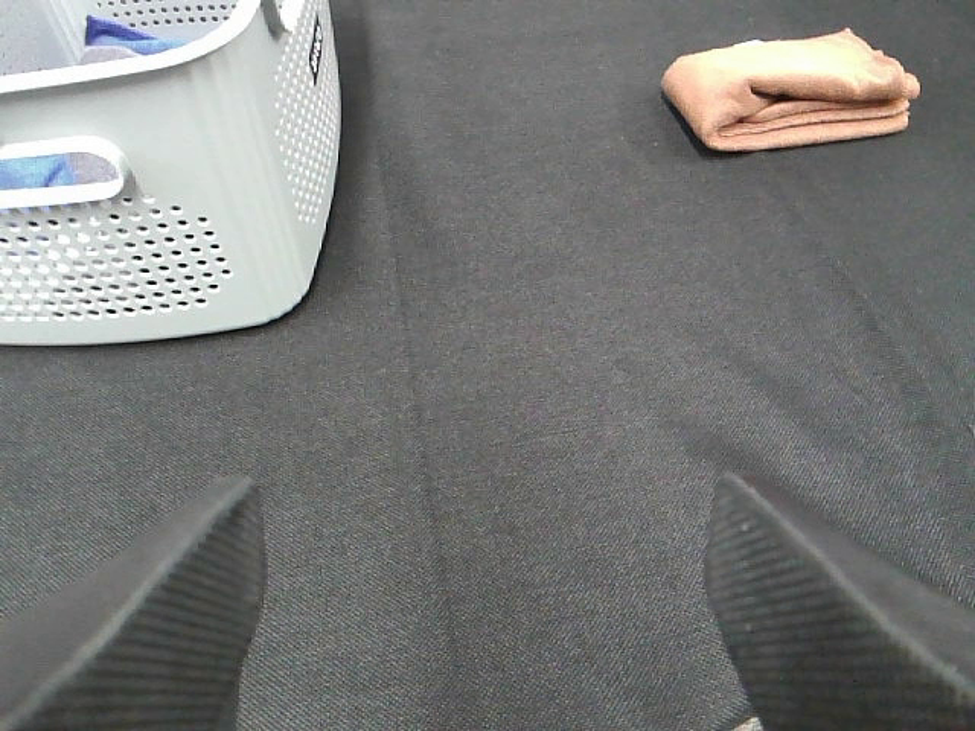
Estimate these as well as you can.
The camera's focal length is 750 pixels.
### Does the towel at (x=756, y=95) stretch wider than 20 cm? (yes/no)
no

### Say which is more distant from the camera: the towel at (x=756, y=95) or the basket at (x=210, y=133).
the towel

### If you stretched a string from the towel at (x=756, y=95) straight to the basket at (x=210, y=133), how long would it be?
0.388 m

